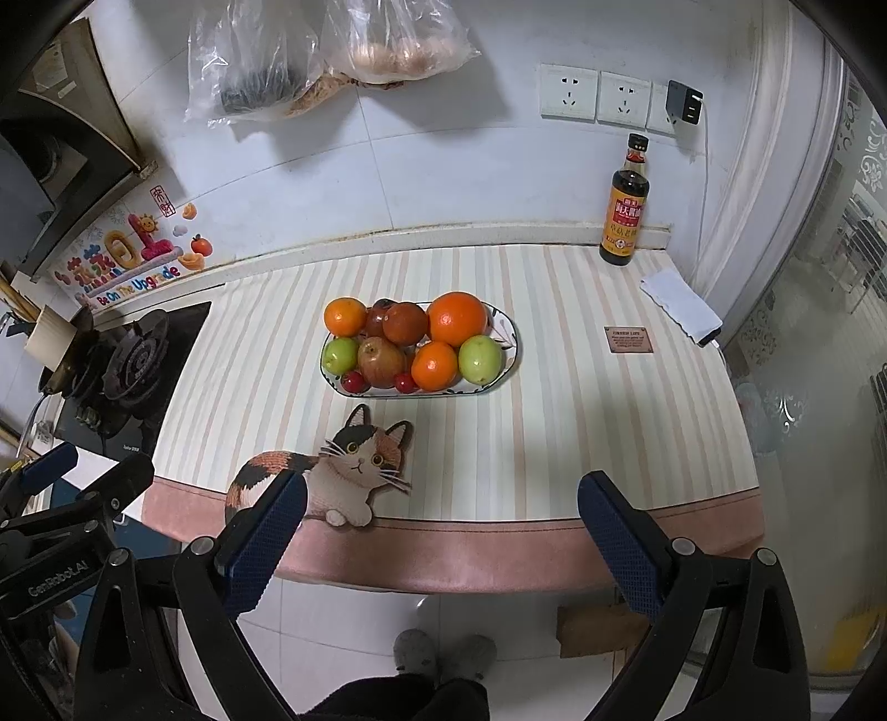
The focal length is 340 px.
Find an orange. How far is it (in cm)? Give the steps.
Pixel: (457, 316)
Opposite edges: (428, 333), (481, 303)
Size in pixels = sqrt((481 - 428)**2 + (333 - 303)**2) = 61 px
True size ~ 8.0 cm
Distance = focal length * true size / size in pixels = 340 * 8.0 / 61 = 44.6 cm
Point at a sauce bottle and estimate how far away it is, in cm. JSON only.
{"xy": [630, 191], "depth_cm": 42.2}
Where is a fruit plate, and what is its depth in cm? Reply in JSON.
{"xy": [500, 329], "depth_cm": 47.9}
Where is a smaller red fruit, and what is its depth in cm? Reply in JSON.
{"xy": [352, 381], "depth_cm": 43.9}
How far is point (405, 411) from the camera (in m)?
0.450
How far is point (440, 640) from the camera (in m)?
0.875
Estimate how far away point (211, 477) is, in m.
0.429
